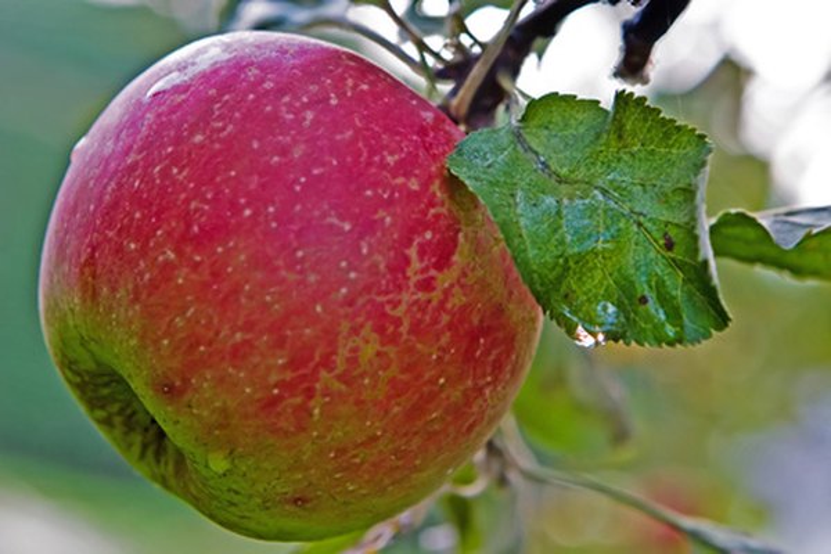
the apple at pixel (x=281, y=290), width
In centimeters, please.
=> 7.8
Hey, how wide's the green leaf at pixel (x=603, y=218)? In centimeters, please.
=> 4.2
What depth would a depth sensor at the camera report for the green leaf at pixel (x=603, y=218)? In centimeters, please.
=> 26.3
